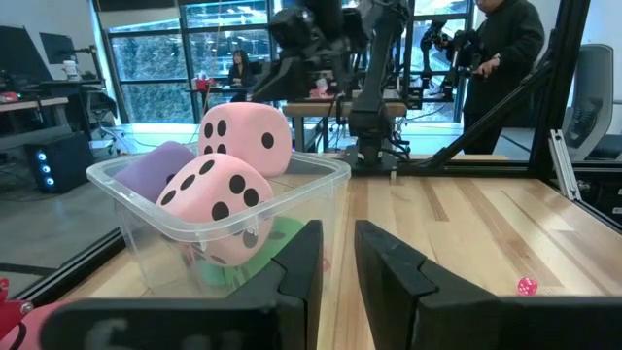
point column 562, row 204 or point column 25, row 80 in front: point column 562, row 204
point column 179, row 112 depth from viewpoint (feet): 16
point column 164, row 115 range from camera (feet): 16
